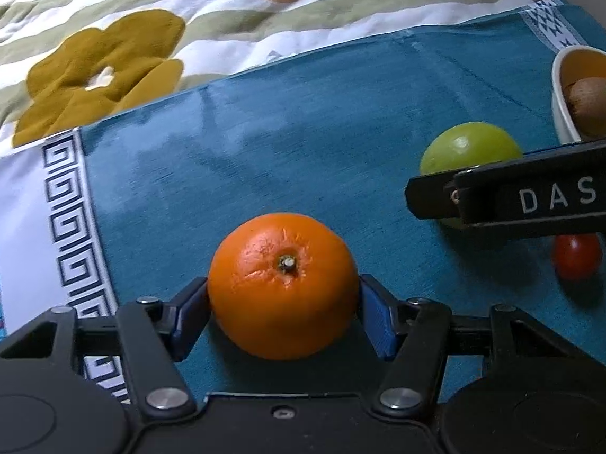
Before I do anything, I need to know how wide the orange @ (283, 278) is.
50 millimeters
Camera distance of the small red tomato @ (577, 254)?
162 millimeters
Looking at this photo, what's the depth of the flowered quilt @ (98, 16)?
543 millimeters
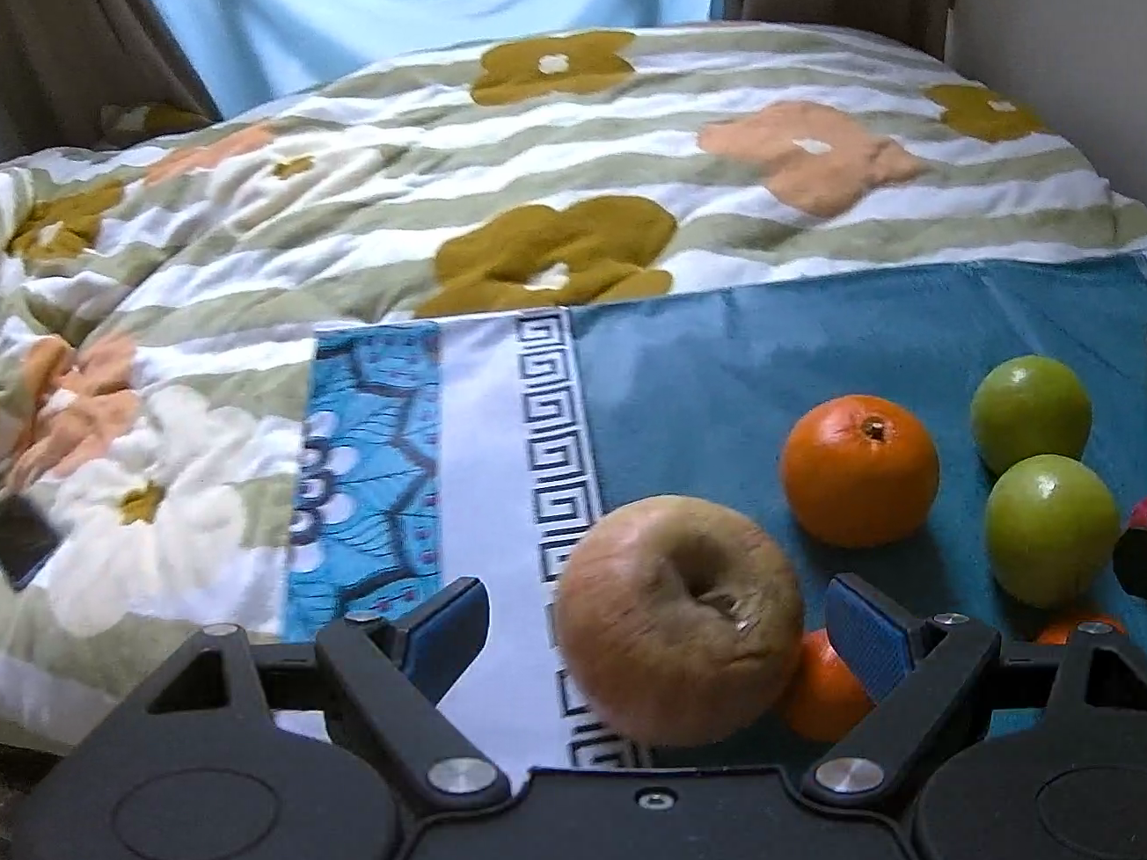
Before I do anything, I need to know how wide the wrinkled brown apple @ (679, 612) is.
66 millimeters
Camera distance of the small orange fruit @ (860, 469)?
210 millimeters
Looking at this photo, what's the depth of the wrinkled brown apple @ (679, 612)?
160 millimeters
